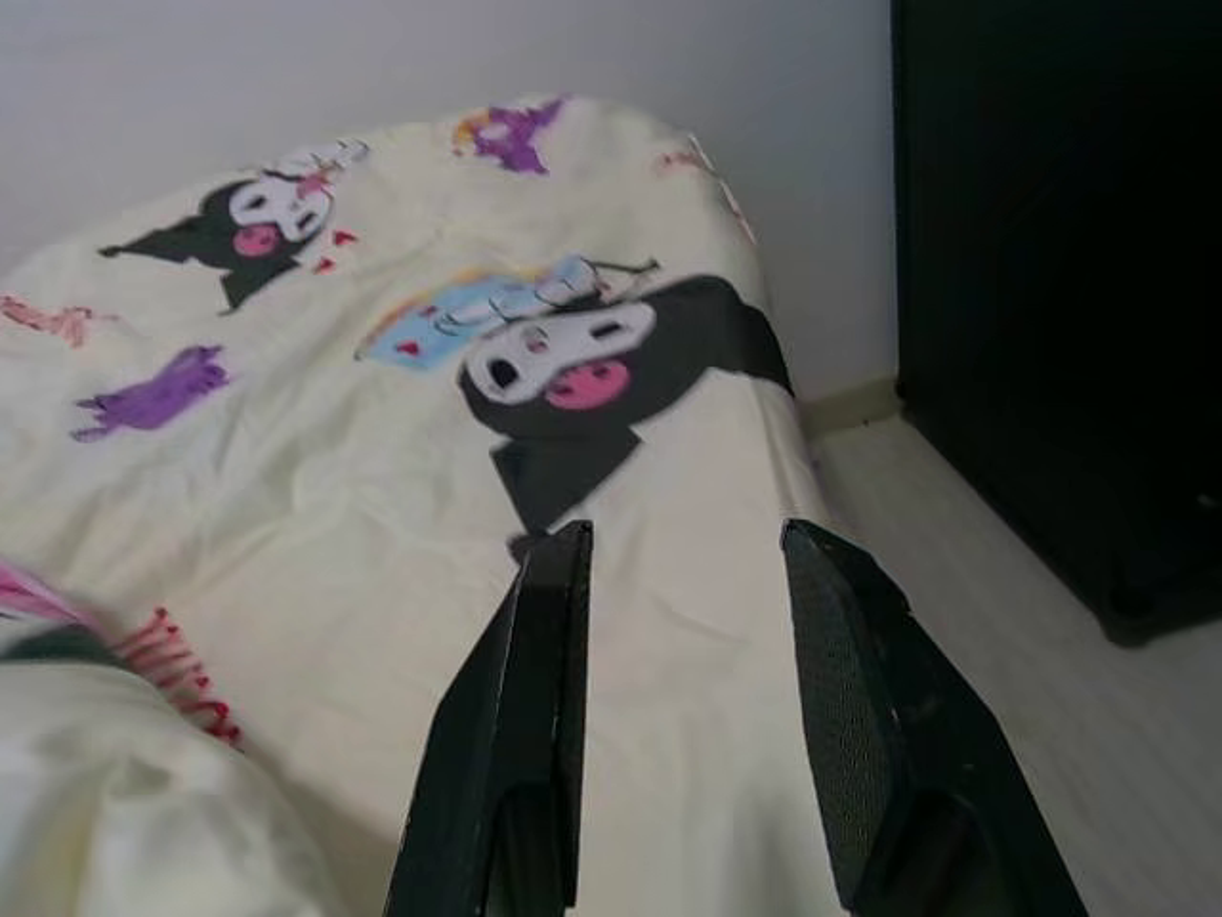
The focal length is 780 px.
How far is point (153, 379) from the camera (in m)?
0.515
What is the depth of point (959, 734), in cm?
7.2
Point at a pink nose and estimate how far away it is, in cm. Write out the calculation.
Position in the image: (587, 386)
Edge pixels: (547, 398), (628, 375)
Size in the image = √((628 - 547)² + (398 - 375)²) = 84 px
Real size ≈ 4.2 cm
Depth = focal length · real size / size in the image = 780 · 4.2 / 84 = 39.0 cm
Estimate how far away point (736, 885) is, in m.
0.193
